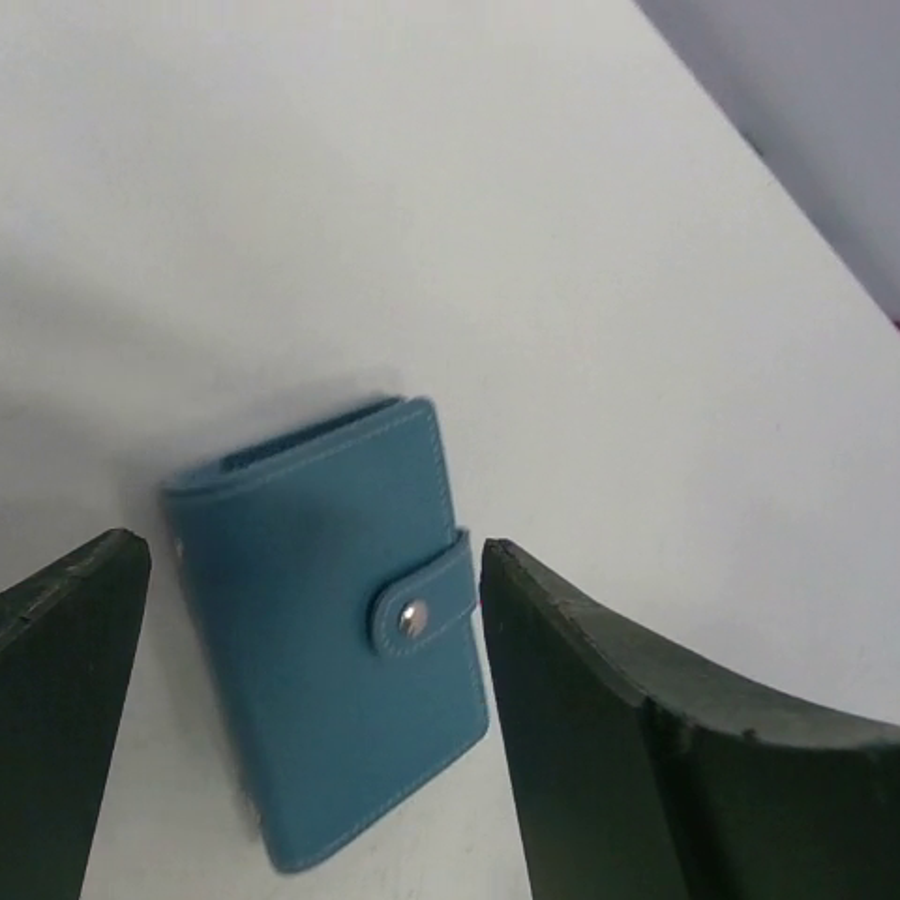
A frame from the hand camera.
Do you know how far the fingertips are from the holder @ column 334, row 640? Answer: 0.053m
